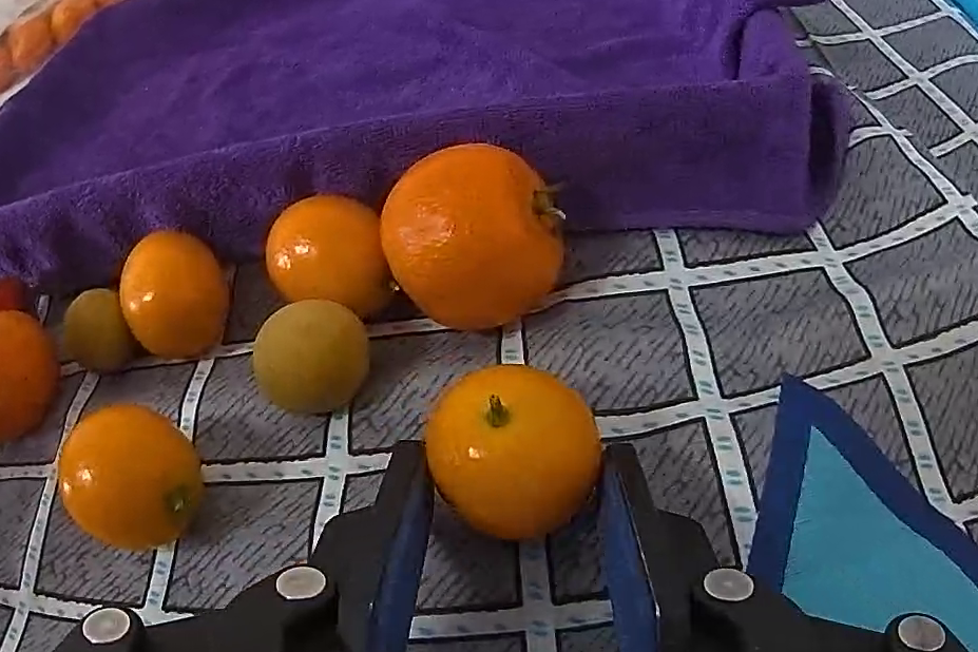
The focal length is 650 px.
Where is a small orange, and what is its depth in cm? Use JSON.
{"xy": [511, 437], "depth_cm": 10.3}
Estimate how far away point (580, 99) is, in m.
0.155
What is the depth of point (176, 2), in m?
0.303
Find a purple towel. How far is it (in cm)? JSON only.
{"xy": [610, 37], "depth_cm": 23.6}
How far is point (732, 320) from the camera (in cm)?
14.9
